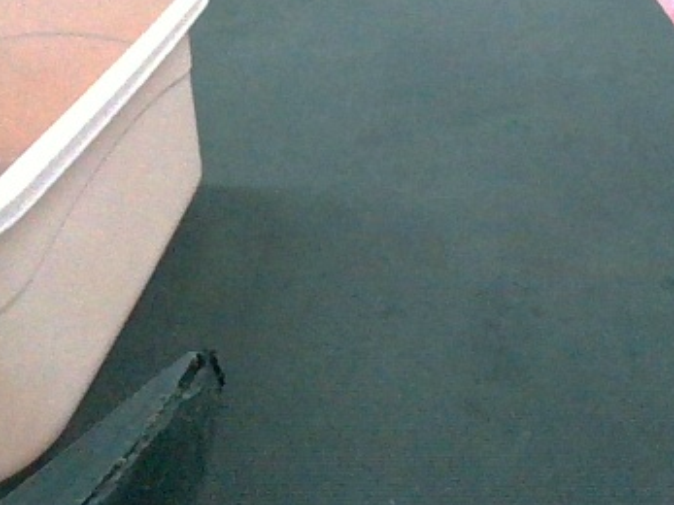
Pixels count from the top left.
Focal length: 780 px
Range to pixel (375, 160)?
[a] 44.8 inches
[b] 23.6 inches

b

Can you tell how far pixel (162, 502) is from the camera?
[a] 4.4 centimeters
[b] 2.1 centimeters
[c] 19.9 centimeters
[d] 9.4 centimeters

d

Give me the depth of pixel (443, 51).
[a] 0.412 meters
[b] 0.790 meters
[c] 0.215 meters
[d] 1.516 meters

b

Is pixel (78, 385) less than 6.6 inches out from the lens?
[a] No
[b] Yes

a

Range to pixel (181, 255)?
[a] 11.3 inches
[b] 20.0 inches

b

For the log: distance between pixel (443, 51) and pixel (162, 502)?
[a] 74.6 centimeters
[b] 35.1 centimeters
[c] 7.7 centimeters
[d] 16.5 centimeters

a

